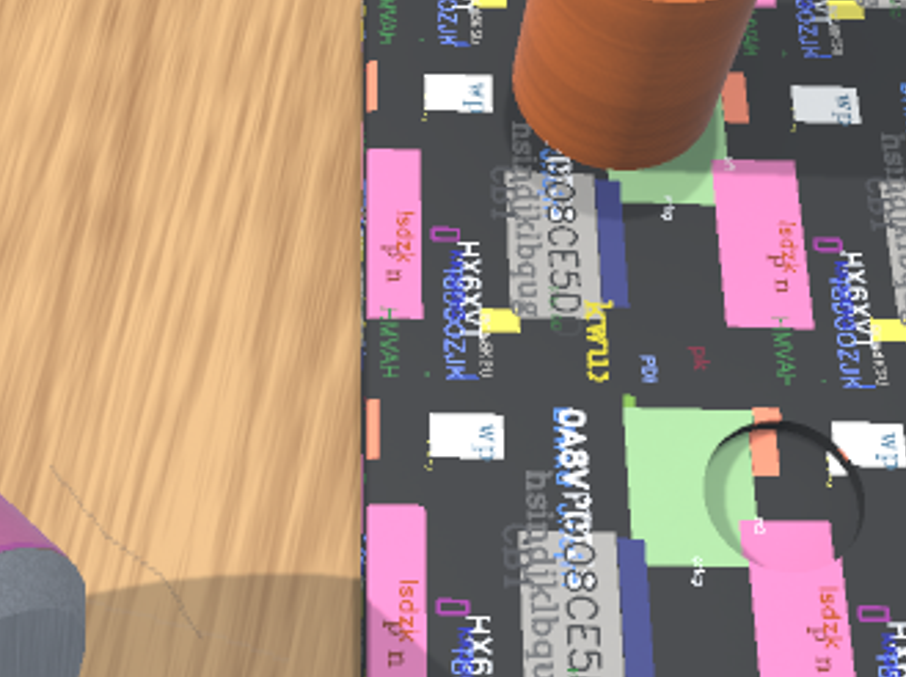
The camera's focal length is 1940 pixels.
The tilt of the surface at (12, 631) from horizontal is 90°.
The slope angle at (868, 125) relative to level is 0°.
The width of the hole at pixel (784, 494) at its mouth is 2.2 centimeters.
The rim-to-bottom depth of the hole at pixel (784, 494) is 0.3 centimeters.
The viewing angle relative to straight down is 27°.
